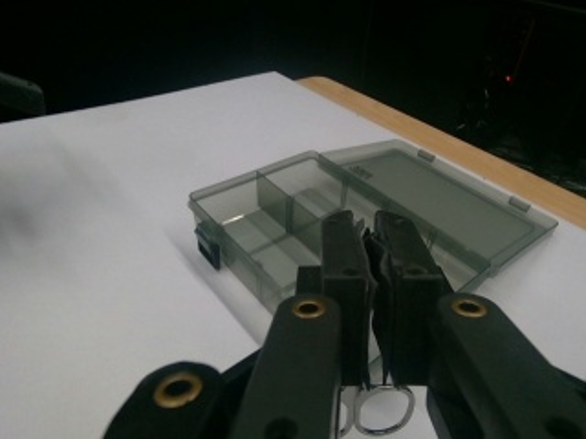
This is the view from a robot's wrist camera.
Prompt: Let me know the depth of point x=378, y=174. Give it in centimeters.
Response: Somewhere near 40.8 centimeters.

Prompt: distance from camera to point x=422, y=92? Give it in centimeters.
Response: Roughly 162.6 centimeters from the viewpoint.

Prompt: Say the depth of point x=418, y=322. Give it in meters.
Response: Somewhere near 0.076 meters.

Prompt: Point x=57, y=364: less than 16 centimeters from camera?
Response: no

